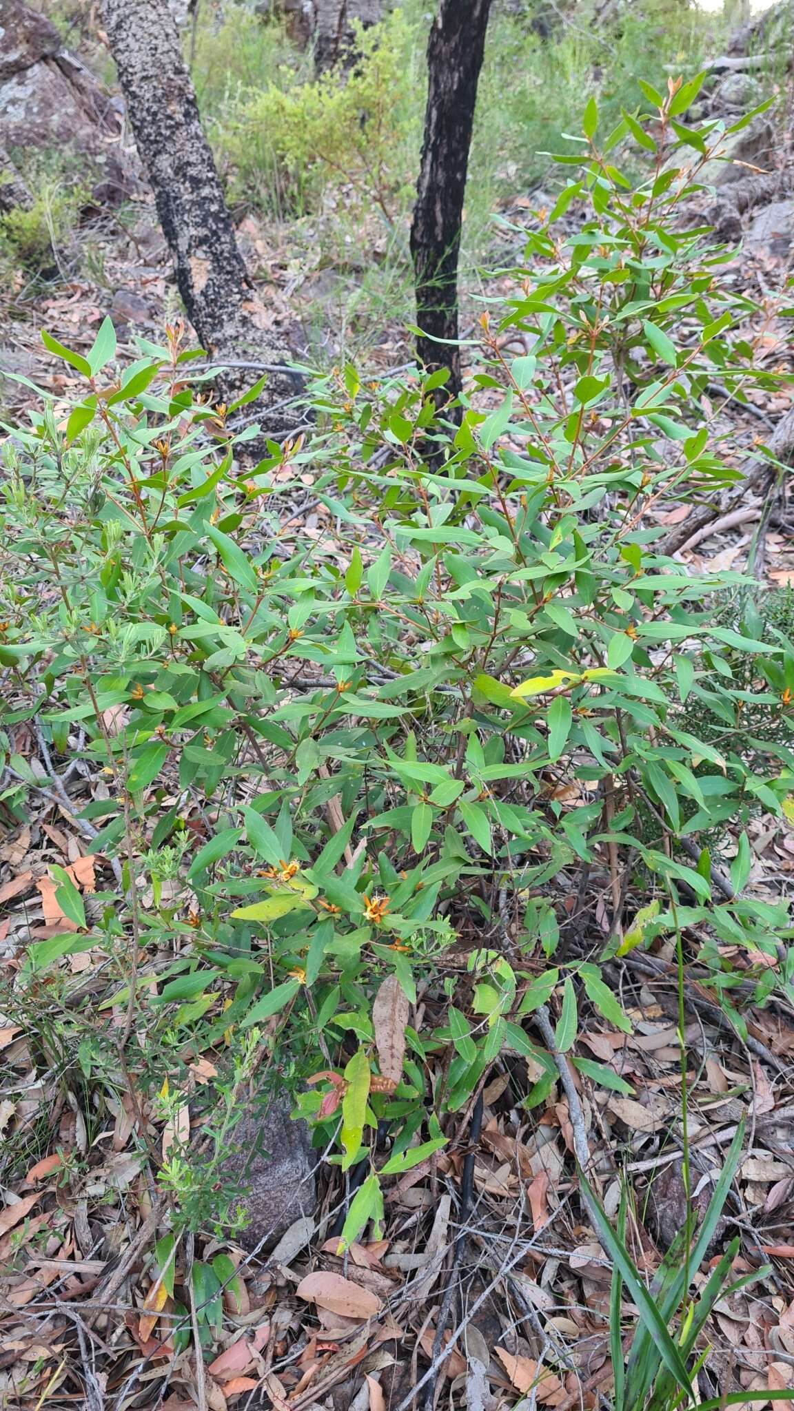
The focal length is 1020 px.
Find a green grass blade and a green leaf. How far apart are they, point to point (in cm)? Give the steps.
Green grass blade: pixel (677, 1277), depth ~ 91.4 cm
Green leaf: pixel (639, 1292), depth ~ 82.7 cm
Gap in the image plane ~ 6.6 cm
Depth gap = 91.4 - 82.7 = 8.7 cm
Distance = sqrt(gap in the image plane**2 + depth gap**2) = sqrt(6.6**2 + 8.7**2) = 10.9 cm
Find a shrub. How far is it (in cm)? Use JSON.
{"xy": [327, 129], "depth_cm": 270.1}
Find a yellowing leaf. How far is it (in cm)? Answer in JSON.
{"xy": [355, 1105], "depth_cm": 83.7}
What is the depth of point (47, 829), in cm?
143.4
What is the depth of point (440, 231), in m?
2.045
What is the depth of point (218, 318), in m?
2.250
